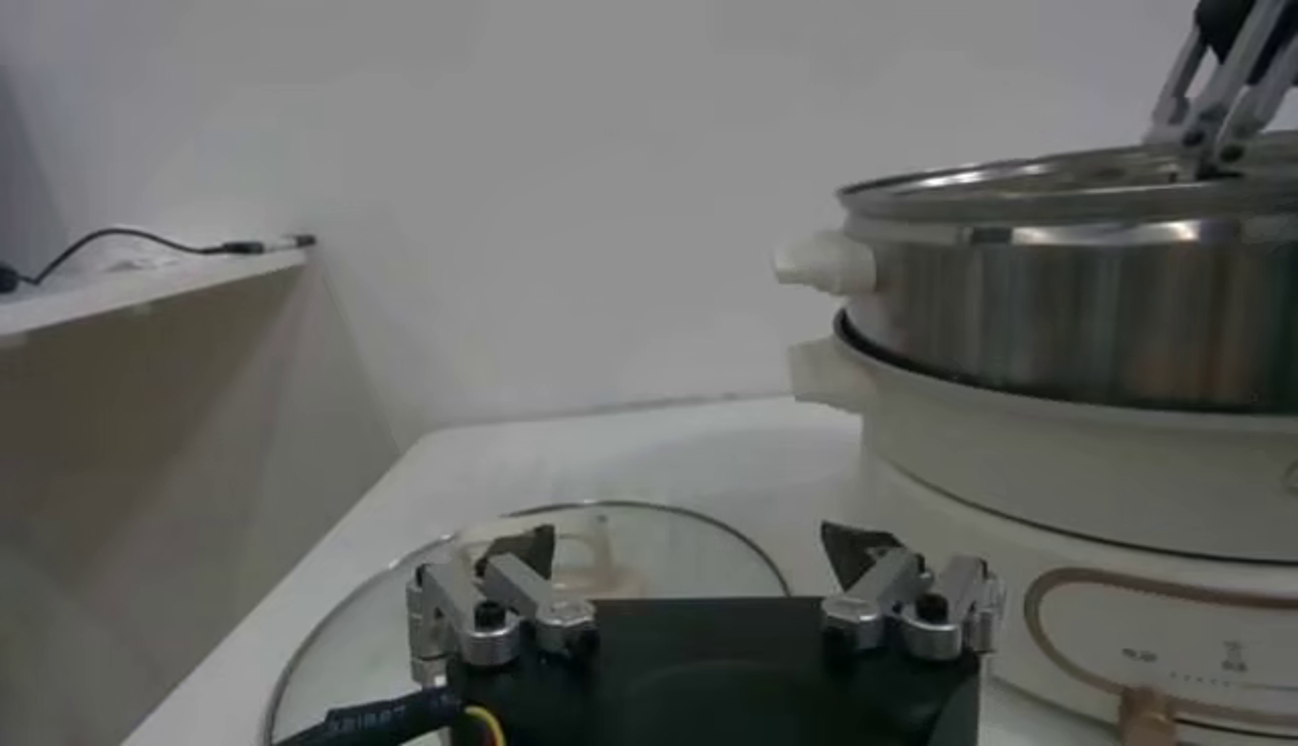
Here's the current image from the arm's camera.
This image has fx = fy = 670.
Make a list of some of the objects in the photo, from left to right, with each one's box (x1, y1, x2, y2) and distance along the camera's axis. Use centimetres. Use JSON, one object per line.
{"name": "white electric cooker", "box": [775, 0, 1298, 746], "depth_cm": 23.0}
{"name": "stainless steel steamer pot", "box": [840, 134, 1298, 414], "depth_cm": 21.4}

